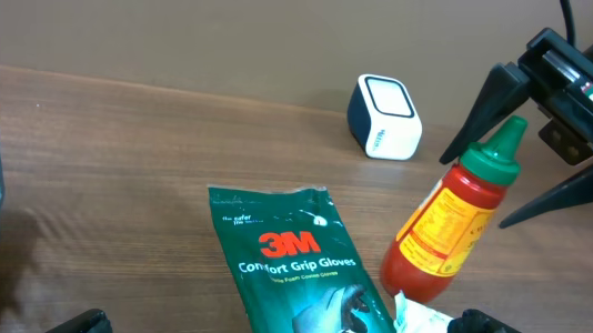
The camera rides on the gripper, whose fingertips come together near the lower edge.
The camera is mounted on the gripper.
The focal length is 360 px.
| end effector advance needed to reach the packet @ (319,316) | 0.140 metres. |
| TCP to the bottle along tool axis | 0.178 metres. |
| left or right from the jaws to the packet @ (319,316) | Right. |
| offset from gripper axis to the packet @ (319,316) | Right by 0.026 metres, then down by 0.131 metres. |
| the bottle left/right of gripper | Right. |
